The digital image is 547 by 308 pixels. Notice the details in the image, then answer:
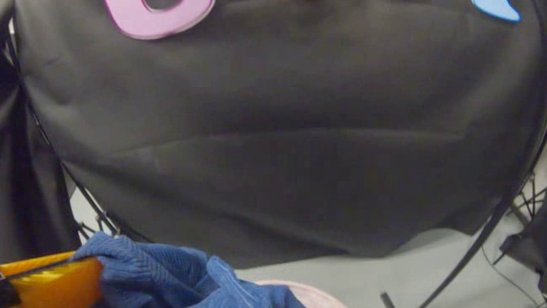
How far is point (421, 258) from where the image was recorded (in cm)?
111.3

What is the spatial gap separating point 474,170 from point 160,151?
96.6cm

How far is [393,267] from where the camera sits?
1.117m

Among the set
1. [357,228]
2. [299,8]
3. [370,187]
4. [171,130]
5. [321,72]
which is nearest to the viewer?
[299,8]

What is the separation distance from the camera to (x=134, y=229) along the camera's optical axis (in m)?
0.965

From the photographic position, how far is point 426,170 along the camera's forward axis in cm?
71.1

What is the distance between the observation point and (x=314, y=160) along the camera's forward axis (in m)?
0.718

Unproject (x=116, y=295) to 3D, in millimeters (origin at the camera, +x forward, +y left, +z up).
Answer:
(112, 90, -86)

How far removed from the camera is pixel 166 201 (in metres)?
0.841

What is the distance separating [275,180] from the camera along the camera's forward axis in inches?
30.48

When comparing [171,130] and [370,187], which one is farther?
[370,187]

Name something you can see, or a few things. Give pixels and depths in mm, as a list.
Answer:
- grey floor (440, 268): 1040 mm

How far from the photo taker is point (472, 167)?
68.7 cm

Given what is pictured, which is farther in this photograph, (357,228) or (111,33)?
(357,228)

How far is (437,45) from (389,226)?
2.416 ft

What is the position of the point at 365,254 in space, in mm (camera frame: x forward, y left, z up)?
(1123, -446, -513)

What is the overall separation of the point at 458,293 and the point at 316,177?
1.008 metres

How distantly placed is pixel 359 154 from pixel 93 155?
0.770 m
